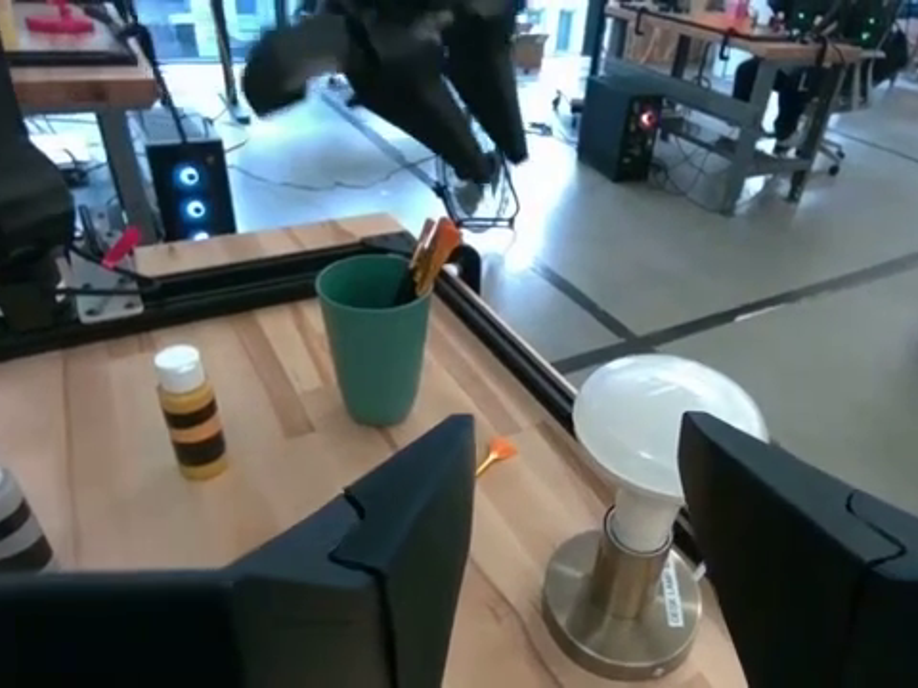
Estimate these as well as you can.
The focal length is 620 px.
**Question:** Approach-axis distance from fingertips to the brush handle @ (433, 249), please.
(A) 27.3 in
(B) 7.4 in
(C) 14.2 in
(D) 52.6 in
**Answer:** (C)

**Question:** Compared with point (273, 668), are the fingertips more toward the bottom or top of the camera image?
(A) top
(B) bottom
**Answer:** (A)

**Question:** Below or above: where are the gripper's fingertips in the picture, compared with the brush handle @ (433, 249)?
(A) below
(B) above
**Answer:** (A)

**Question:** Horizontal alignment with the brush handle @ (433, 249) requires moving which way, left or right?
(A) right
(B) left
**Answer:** (B)

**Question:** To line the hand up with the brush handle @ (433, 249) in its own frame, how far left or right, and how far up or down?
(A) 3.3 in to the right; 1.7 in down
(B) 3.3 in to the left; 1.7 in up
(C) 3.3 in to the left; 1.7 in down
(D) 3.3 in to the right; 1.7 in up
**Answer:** (C)

